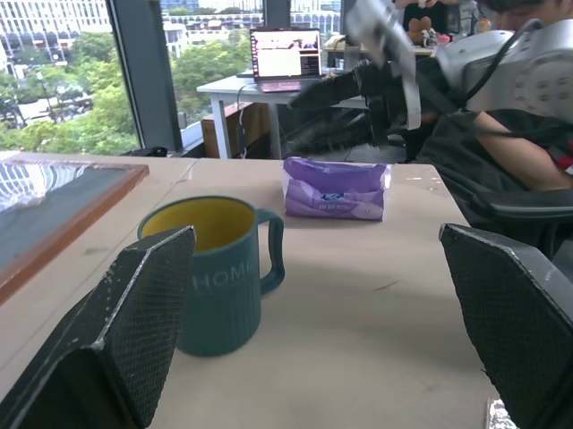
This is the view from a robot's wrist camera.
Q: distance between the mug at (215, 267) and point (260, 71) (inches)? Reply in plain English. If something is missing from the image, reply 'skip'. Between the mug at (215, 267) and point (260, 71), the distance is 51.9 inches.
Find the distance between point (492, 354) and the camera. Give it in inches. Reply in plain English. Point (492, 354) has a depth from the camera of 3.0 inches.
